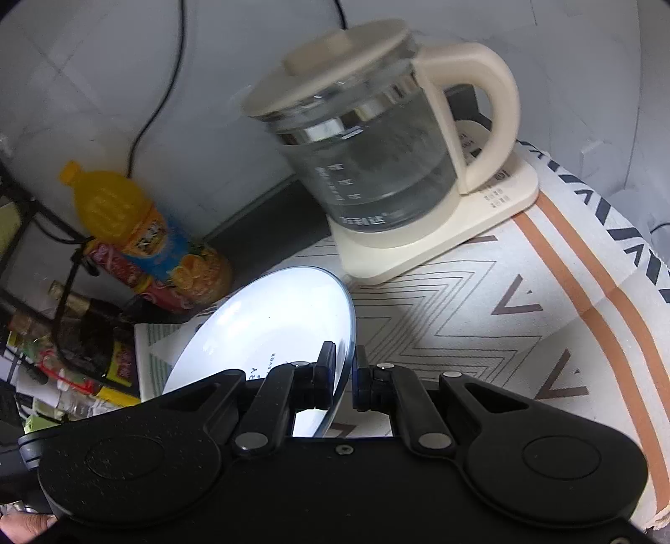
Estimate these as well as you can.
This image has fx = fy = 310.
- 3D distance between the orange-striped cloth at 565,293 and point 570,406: 10cm
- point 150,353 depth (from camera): 38cm
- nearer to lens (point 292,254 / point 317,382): point 317,382
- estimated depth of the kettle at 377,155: 21cm
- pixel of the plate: 268,327
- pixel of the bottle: 138,234
